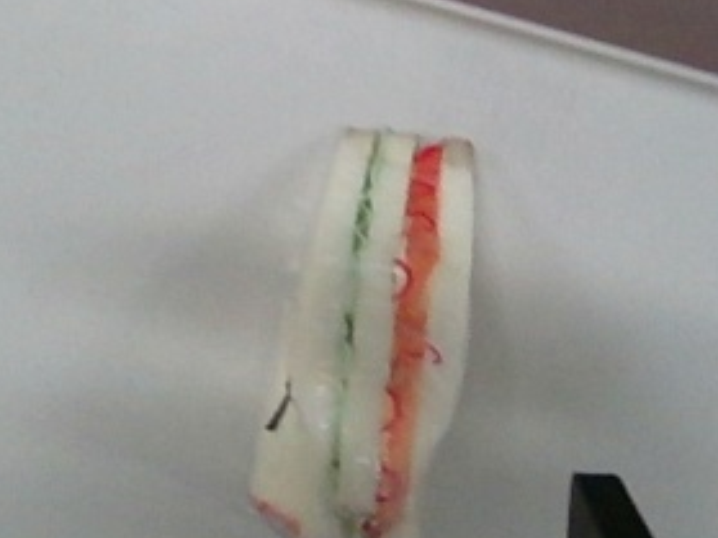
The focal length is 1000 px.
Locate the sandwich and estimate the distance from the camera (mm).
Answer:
[377,341], 327 mm

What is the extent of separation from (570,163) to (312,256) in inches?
3.87

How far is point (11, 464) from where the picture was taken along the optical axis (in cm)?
37.9

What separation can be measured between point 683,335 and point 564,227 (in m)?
0.061

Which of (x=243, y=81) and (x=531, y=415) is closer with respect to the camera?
(x=243, y=81)

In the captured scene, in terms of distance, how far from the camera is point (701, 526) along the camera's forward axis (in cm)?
39.1

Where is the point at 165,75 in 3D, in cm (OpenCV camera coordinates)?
(-6.8, -6.8, 34.8)

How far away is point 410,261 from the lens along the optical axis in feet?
1.100

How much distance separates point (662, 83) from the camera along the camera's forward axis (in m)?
0.353

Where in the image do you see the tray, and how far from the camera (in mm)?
(39, 232), 359 mm

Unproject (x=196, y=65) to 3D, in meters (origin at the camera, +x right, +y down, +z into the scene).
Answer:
(-0.057, -0.072, 0.347)

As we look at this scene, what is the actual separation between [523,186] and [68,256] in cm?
16.6

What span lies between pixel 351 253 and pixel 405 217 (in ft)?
0.073

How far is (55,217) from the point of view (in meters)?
0.358

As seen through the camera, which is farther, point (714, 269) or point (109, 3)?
point (714, 269)

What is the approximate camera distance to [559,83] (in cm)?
35.2

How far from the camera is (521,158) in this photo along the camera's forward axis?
1.172 ft

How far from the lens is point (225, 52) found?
346 mm
